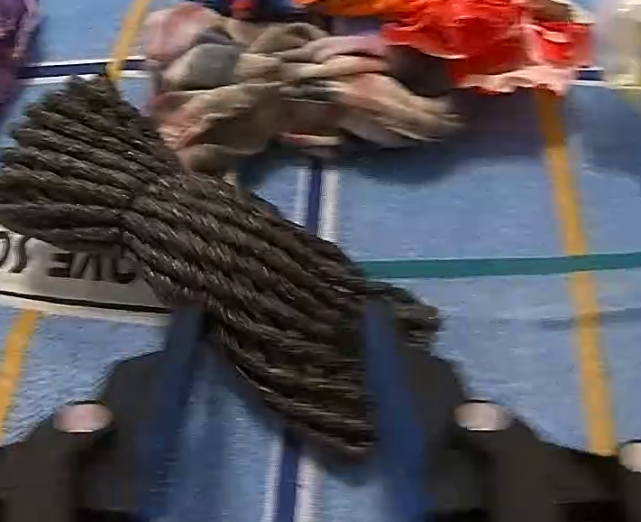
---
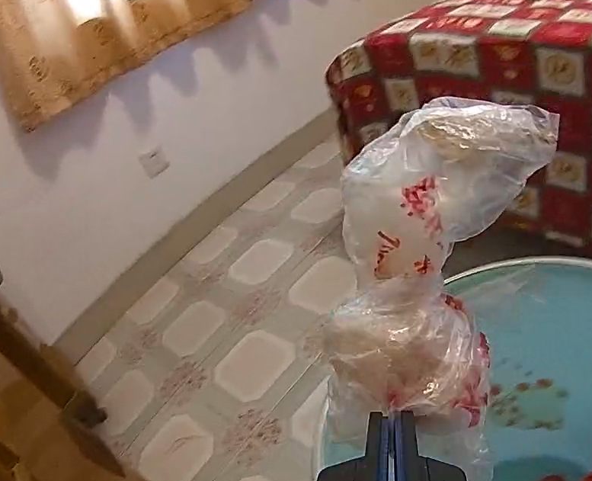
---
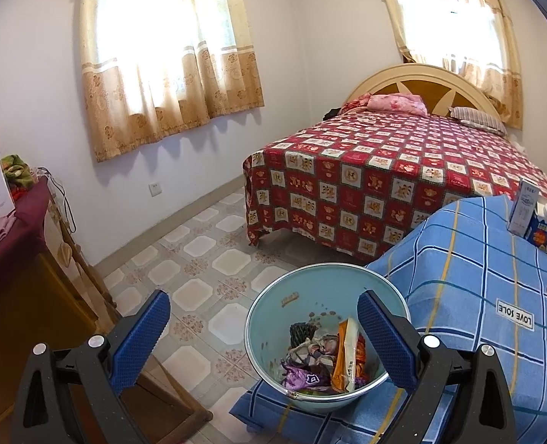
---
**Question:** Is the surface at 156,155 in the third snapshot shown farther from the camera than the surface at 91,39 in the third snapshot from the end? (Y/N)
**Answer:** Y

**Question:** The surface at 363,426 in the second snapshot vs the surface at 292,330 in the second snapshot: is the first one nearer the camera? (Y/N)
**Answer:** Y

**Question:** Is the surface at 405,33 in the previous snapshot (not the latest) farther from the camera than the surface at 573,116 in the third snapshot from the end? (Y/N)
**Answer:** Y

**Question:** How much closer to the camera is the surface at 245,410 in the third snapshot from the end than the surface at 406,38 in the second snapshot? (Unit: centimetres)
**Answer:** 70.9 cm

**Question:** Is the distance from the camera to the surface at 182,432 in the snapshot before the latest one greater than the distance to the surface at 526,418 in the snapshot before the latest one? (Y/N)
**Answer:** Y

